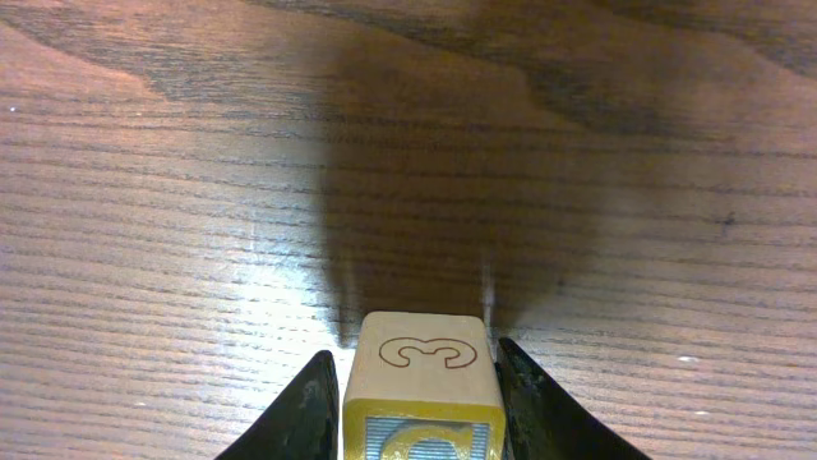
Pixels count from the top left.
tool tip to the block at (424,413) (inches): 0.9
